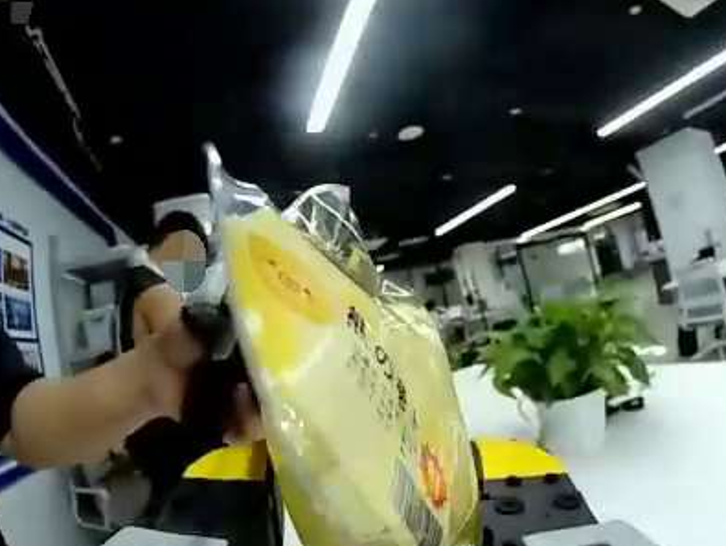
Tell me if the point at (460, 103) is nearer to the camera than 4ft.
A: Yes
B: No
B: No
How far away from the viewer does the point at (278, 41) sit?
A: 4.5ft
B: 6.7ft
B: 6.7ft
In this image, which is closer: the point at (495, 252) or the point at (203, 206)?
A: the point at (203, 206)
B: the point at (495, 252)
A: the point at (203, 206)
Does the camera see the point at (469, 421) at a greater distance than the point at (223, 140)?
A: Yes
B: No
B: No
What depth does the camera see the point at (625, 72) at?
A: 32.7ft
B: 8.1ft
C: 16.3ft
B: 8.1ft
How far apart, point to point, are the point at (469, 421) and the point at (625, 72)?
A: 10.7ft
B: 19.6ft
A: 10.7ft
